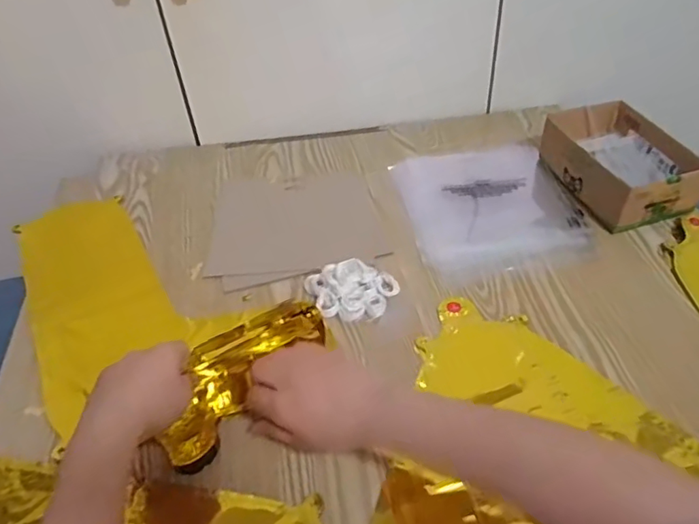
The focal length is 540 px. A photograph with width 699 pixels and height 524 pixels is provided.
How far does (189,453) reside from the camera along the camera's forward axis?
1.510ft

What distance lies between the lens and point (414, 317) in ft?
1.823

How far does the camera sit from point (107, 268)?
61.7cm

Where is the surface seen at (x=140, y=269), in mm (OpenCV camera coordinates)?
(-230, 6, 623)

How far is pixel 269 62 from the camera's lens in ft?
2.585

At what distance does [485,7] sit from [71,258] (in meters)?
0.633

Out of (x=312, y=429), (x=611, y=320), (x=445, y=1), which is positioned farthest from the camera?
(x=445, y=1)

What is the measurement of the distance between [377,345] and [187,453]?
19.0 centimetres

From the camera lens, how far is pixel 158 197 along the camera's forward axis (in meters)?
0.717

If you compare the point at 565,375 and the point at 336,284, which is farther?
the point at 336,284

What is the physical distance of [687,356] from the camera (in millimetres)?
498

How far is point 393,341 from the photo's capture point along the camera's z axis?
537 mm

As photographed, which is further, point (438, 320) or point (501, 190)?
point (501, 190)

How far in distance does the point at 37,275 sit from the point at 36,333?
0.265ft

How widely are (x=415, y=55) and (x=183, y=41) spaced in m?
0.335

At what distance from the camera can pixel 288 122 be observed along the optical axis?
2.781 feet

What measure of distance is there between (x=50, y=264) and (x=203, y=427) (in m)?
0.280

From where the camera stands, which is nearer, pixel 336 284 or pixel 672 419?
pixel 672 419

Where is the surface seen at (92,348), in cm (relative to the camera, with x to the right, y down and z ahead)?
(-24.3, 8.1, 54.4)

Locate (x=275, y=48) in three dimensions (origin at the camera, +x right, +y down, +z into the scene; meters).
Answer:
(-0.106, -0.313, 0.776)

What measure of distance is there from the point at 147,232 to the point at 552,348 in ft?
1.580

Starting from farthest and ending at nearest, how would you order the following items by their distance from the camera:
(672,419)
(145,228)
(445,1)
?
(445,1), (145,228), (672,419)

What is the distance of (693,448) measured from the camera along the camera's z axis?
0.442 m
